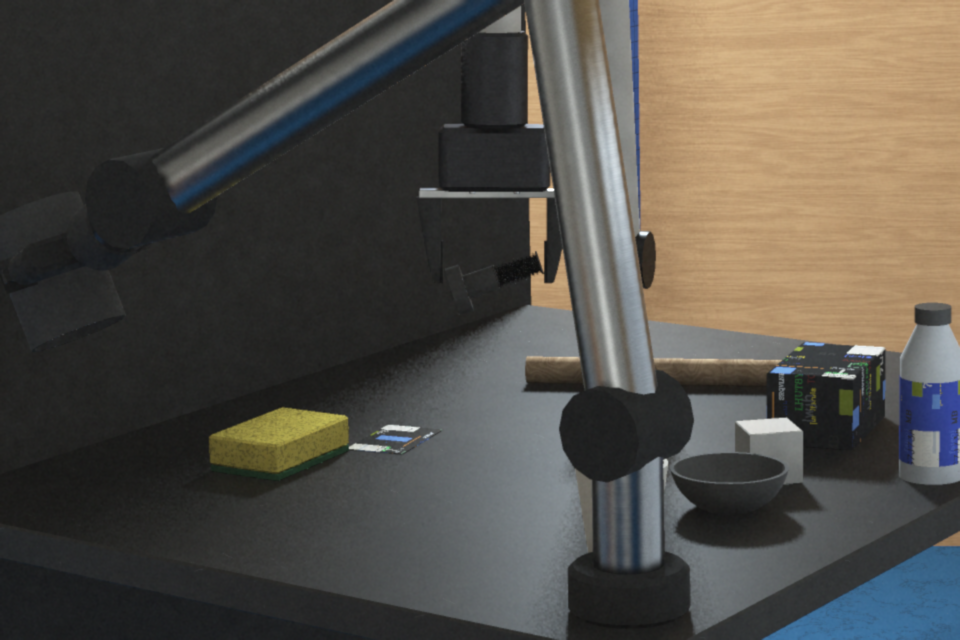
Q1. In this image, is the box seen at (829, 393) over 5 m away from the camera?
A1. No.

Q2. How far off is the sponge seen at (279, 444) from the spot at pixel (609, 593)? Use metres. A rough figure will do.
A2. 0.5 m.

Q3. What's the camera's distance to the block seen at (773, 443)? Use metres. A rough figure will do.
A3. 2.3 m.

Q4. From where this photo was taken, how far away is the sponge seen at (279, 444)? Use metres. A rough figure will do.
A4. 2.4 m.

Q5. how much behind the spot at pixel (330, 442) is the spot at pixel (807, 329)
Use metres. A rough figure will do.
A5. 2.6 m.

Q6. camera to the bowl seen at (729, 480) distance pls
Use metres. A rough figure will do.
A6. 2.3 m.

